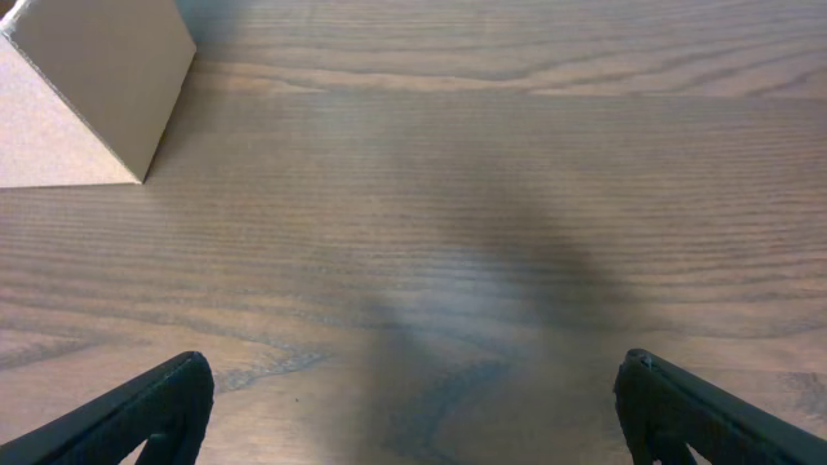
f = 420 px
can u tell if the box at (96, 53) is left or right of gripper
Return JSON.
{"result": "left"}

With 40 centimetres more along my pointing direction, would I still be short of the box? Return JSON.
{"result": false}

